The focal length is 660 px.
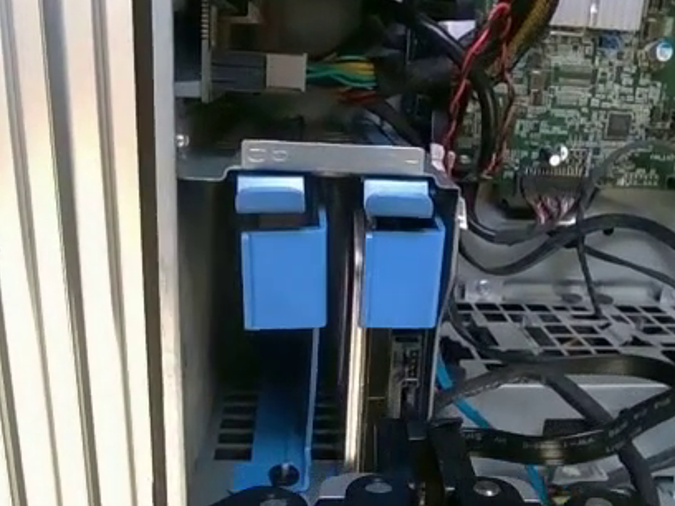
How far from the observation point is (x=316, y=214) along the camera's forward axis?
16.7cm

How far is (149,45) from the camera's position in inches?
5.37

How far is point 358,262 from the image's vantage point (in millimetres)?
173

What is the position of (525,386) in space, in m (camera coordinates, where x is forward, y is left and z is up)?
(0.246, -0.071, -0.050)

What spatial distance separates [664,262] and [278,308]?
0.25 metres

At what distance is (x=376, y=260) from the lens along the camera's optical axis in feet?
0.55

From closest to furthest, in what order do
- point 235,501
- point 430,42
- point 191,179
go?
point 235,501
point 191,179
point 430,42

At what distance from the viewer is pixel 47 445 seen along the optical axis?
34.1 cm

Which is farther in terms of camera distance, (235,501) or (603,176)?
(603,176)

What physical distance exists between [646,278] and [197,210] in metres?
0.26

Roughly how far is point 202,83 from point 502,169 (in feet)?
0.59

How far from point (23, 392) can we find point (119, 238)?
95 millimetres

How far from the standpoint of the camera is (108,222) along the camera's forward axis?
0.31m

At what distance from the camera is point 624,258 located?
1.102 feet

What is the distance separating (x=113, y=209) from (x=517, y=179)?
19.0 centimetres

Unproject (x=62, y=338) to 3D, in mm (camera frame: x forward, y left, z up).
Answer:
(327, 135, -42)

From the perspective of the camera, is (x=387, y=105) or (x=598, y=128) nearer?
(x=387, y=105)

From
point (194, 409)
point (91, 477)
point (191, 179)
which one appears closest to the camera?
point (191, 179)

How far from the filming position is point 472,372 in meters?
0.26

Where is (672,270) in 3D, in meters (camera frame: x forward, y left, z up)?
(0.336, -0.176, -0.009)

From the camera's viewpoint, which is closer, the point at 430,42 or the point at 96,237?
the point at 430,42

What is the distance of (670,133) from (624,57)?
4.5 cm

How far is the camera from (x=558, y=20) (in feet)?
0.92
